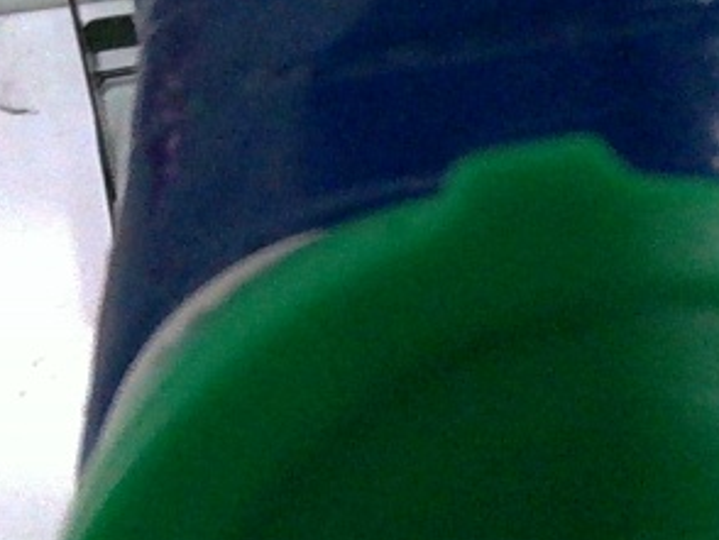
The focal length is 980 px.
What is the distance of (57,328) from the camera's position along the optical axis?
0.889 feet

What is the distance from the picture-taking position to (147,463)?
6.8 cm

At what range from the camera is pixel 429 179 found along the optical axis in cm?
7.5

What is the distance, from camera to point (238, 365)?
2.77 inches

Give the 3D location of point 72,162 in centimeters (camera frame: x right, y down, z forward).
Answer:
(-9.4, -3.5, 31.2)

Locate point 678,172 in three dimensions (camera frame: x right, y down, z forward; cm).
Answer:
(2.5, -0.8, 7.9)

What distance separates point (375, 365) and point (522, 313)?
14 mm

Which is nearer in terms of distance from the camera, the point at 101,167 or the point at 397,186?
the point at 397,186

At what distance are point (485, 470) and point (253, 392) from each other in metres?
0.036

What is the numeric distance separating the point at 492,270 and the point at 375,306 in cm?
1.1

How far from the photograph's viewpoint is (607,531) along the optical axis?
0.102 m

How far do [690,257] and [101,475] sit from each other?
0.177 ft

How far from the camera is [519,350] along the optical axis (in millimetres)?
90

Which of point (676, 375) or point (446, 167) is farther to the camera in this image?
point (676, 375)

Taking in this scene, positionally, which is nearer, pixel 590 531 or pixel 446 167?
pixel 446 167

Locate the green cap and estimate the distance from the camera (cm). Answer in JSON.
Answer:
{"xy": [553, 533], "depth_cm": 10.1}

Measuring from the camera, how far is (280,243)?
7.1 cm

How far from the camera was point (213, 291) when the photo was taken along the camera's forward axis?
72 millimetres
